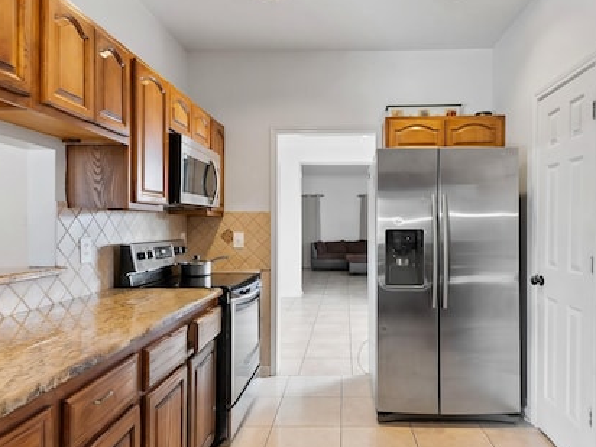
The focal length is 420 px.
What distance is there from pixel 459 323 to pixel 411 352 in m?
0.36

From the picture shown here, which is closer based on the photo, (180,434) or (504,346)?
(180,434)

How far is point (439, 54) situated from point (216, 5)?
5.86ft

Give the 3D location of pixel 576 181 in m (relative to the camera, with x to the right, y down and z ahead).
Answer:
(1.44, -0.22, 2.01)

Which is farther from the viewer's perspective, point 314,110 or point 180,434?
point 314,110

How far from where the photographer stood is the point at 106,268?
2.47 meters

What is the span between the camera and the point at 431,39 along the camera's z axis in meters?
3.13

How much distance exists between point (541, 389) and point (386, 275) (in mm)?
1159

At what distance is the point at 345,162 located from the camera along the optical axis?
22.3ft

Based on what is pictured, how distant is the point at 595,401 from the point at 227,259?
2672 millimetres

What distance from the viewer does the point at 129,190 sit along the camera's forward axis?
2100 mm

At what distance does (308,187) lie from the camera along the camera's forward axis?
10.7m

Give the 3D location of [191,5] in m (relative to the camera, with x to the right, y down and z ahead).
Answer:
(-0.69, -1.45, 2.80)

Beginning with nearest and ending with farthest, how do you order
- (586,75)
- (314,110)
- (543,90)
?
(586,75) < (543,90) < (314,110)

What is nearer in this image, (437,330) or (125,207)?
(125,207)

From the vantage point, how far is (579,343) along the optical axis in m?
2.00

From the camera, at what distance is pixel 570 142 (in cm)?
207

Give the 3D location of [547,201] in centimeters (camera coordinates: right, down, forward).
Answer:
(149, -13, 234)

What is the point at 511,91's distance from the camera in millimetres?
2851

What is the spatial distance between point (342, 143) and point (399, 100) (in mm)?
3491

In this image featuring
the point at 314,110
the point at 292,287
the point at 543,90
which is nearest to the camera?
the point at 543,90

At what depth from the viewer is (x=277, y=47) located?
3396mm

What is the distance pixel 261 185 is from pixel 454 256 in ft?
5.66
